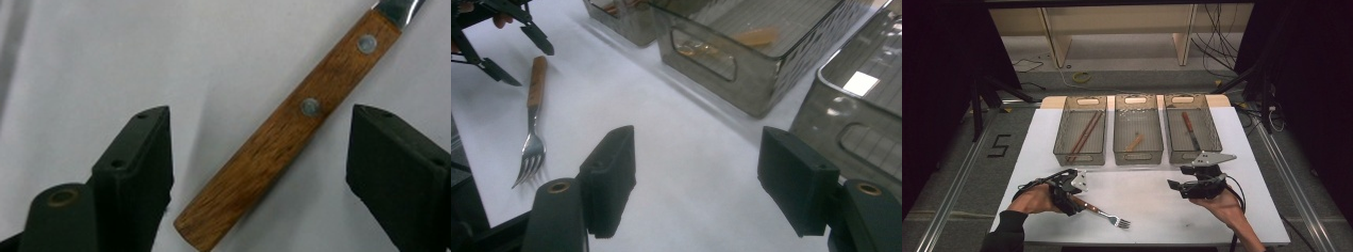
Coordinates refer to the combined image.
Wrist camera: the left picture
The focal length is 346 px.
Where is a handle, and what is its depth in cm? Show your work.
Location: (294, 130)
Endpoints: (188, 241), (390, 20)
Size in the image = sqrt((390 - 188)**2 + (241 - 20)**2) = 299 px
Actual size ~ 9.8 cm
Distance = focal length * actual size / size in the image = 346 * 9.8 / 299 = 11.3 cm
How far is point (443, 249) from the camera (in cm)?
7.0
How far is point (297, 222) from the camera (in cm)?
12.0
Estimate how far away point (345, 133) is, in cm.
12.0
